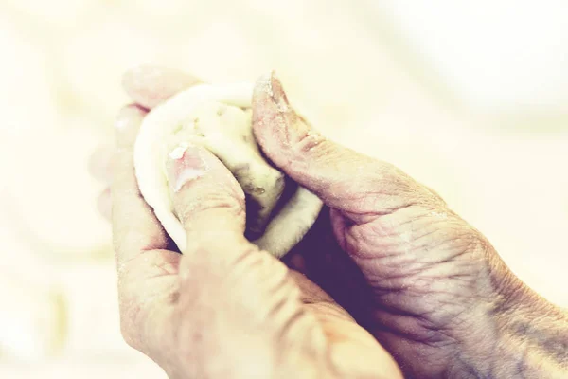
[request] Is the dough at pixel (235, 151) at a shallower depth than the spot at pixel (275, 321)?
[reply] no
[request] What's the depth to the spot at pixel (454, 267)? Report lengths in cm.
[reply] 27.0
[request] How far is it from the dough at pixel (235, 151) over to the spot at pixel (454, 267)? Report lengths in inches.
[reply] 3.4
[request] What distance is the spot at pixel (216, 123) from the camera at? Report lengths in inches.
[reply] 11.0
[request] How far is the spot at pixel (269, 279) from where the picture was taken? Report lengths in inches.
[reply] 8.8
